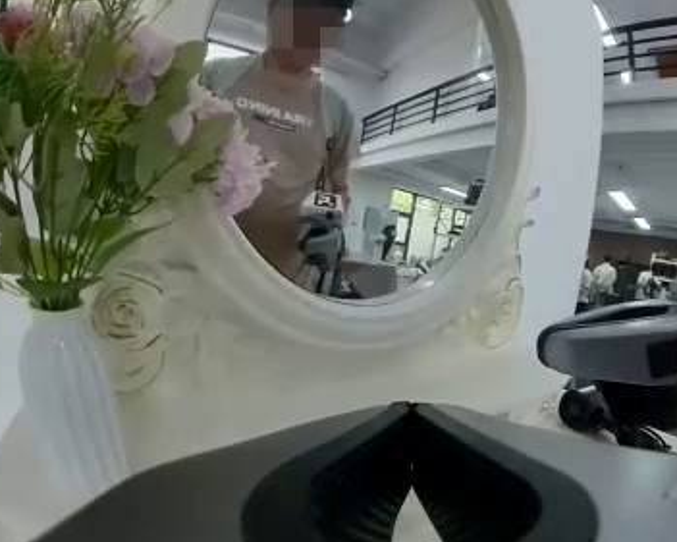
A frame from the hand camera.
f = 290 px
Depth of the point at <602, 431> from the viewer?
Its depth is about 333 mm.

Between the point at <396, 380> and the point at <521, 317>, what's closest to the camera?
The point at <396, 380>, I think.

depth of the point at <658, 170>
Close to 2104 mm.

